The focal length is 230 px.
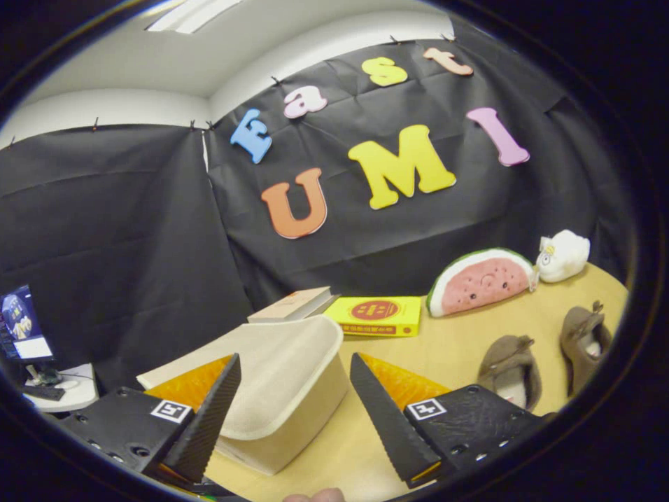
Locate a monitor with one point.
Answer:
(17,325)

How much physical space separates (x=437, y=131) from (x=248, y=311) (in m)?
1.355

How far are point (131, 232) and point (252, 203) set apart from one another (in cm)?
66.8

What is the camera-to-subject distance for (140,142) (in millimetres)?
772

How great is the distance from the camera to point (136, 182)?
76.5 centimetres

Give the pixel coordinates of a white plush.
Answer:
(565,256)

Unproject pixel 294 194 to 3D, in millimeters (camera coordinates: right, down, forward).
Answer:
(-182, -305, 1015)

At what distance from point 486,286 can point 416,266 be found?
0.385 metres

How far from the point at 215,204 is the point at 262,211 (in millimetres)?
313

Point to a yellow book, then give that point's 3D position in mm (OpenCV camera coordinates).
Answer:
(377, 316), at (111, 184, 535)

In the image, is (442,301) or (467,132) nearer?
(442,301)

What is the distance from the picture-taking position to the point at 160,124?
2.914 feet

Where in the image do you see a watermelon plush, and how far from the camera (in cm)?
(481, 281), 47.1 cm

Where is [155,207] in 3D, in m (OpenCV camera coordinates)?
(-0.887, -0.261, 0.845)

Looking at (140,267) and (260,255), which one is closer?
(140,267)

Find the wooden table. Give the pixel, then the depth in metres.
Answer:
[463,342], 0.355 metres

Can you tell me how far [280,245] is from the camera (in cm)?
107.7

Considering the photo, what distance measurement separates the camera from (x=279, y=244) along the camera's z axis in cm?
107.8

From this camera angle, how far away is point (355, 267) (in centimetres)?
94.1

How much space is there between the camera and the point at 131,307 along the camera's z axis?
0.656 meters

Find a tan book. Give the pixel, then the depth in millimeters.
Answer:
(295,305), 645 millimeters

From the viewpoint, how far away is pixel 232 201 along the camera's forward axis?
1.109 meters

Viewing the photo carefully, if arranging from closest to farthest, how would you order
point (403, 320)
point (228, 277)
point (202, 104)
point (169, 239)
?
point (403, 320), point (169, 239), point (228, 277), point (202, 104)
